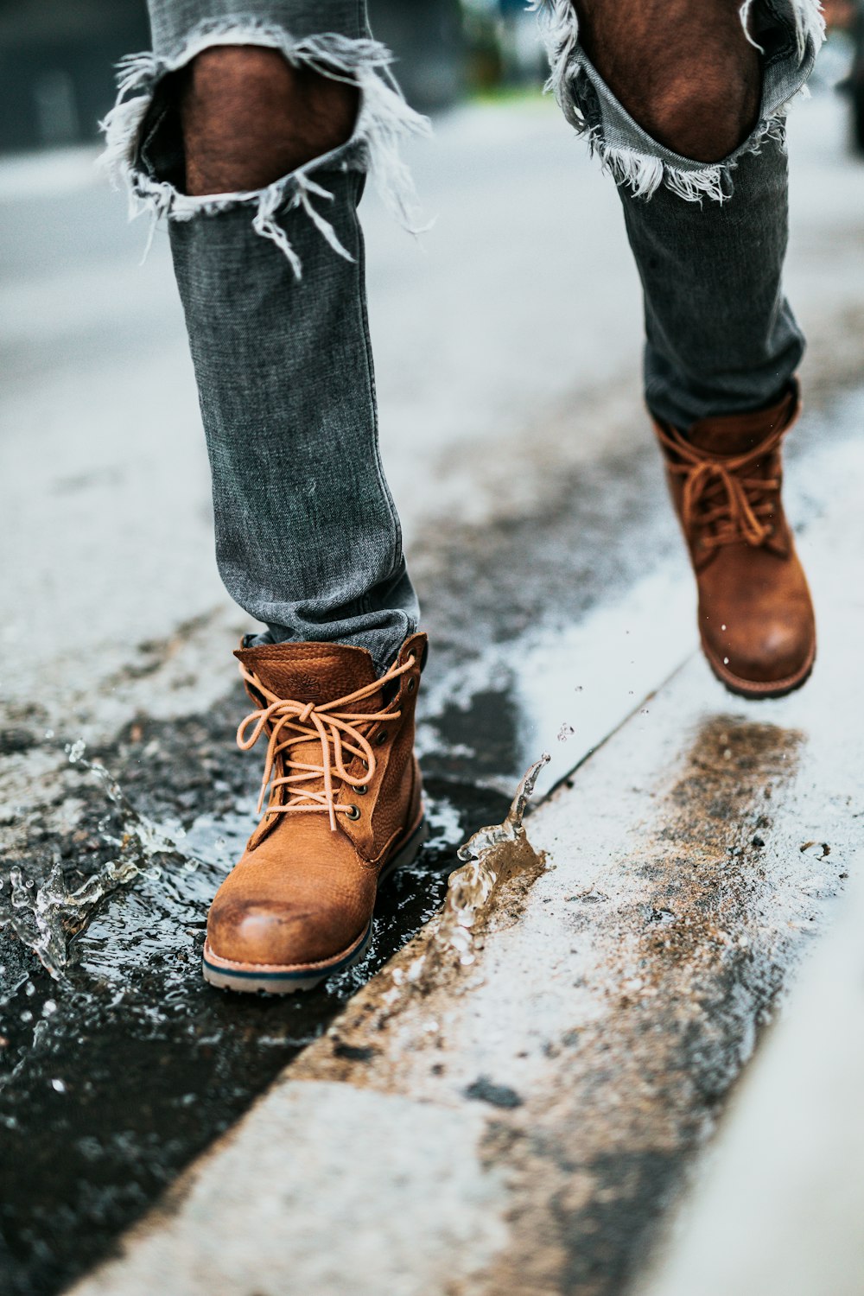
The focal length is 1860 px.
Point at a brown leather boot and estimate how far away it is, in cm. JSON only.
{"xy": [318, 813], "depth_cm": 121.7}
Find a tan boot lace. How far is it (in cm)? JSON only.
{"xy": [329, 738], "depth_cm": 122.6}
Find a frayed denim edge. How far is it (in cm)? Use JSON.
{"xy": [300, 183], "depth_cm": 112.9}
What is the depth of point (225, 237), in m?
1.144
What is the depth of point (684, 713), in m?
1.453
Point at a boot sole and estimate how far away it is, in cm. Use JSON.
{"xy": [302, 969], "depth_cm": 112.9}
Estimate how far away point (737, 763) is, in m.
1.359
